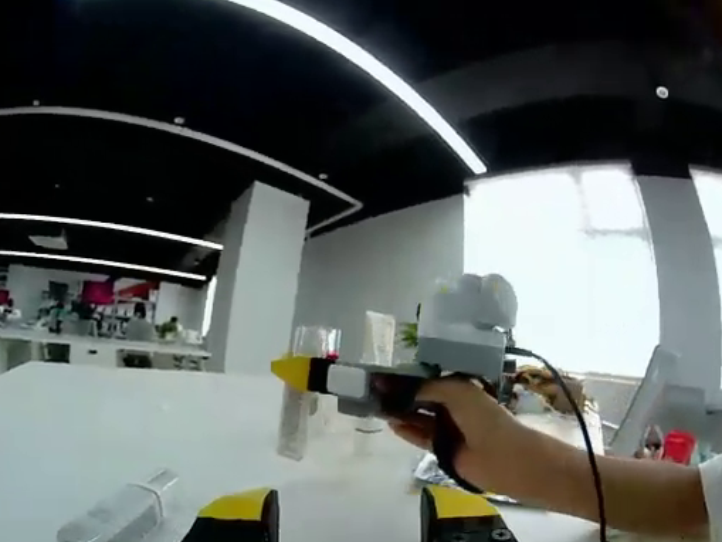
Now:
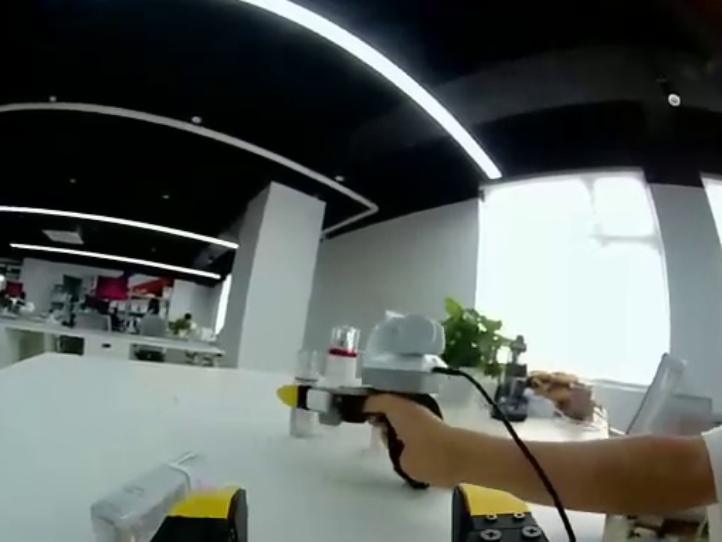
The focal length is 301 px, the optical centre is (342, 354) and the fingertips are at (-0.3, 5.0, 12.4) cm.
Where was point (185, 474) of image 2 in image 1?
[155, 493]
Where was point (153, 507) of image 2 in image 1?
[119, 532]
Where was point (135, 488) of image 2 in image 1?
[101, 512]
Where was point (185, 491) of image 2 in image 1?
[156, 512]
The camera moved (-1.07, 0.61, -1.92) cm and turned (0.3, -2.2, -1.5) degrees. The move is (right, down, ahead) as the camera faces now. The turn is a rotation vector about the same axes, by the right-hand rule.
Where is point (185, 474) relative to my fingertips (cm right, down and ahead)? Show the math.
Same point in image 1: (155, 493)
Lens distortion: too large to triangulate
Depth ~ 18.3 cm
Right of the camera ~ -11.3 cm
Down from the camera ~ 8.6 cm
From the fingertips = (right, down, depth) - fingertips = (-11.3, 8.6, 18.3) - (-0.3, 5.0, 12.4) = (-11.0, 3.6, 5.9) cm
Between the fingers? no
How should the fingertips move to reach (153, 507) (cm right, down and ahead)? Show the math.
Same point in image 1: (119, 532)
Lens distortion: too large to triangulate
Depth ~ 13.2 cm
Right of the camera ~ -10.9 cm
Down from the camera ~ 8.8 cm
From the fingertips = (right, down, depth) - fingertips = (-10.9, 8.8, 13.2) - (-0.3, 5.0, 12.4) = (-10.6, 3.8, 0.8) cm
Between the fingers? no
